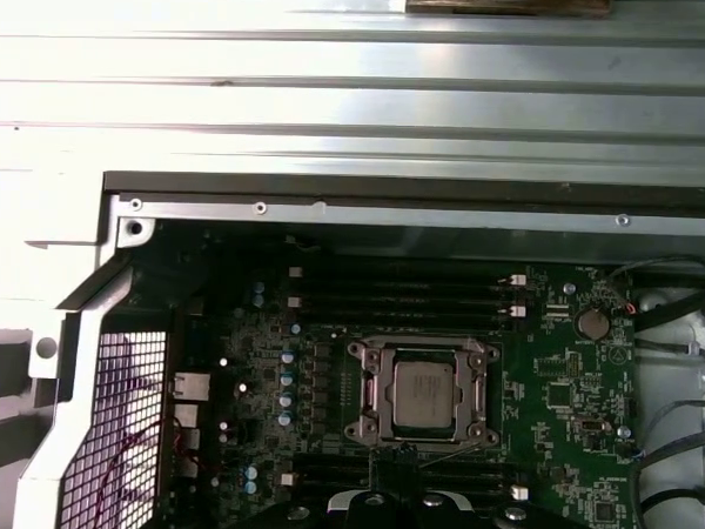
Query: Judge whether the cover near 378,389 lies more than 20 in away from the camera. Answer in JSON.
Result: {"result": false}
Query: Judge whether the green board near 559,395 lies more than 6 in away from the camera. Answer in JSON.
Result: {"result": true}
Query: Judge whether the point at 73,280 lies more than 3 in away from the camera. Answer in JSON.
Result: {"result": true}
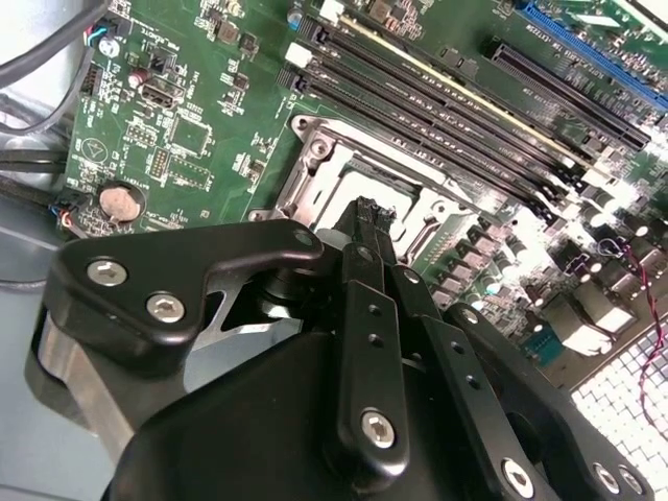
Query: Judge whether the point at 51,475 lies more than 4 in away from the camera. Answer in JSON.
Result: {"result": true}
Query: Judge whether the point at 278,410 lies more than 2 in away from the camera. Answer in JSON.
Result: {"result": true}
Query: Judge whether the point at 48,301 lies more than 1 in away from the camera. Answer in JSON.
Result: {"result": true}
